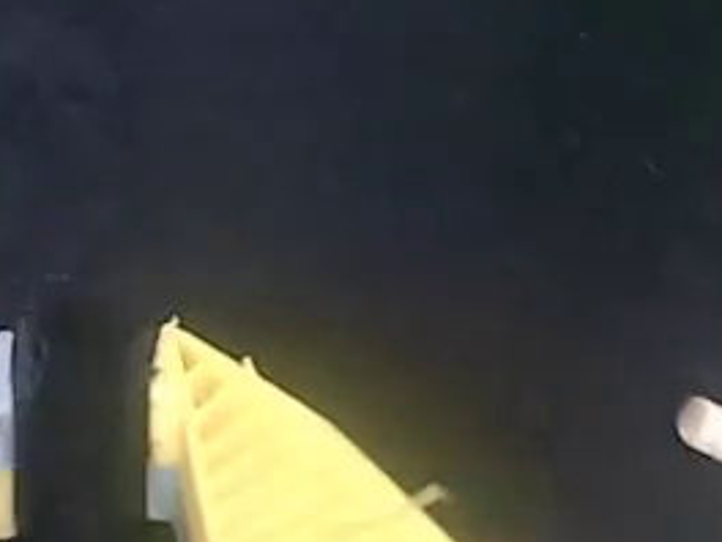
Which is farther out, the point at <12, 529> or the point at <627, 239>?
the point at <627, 239>
how about the point at <499, 214>, is it farther than 26cm from the camera
(yes/no)
no
Find the depth of the point at <285, 6>. Round it.
approximately 13cm
How much distance separates the camera from the point at <302, 151>? Round it.
approximately 13cm
Camera-to-point at <376, 192> range? Round it.
approximately 14cm
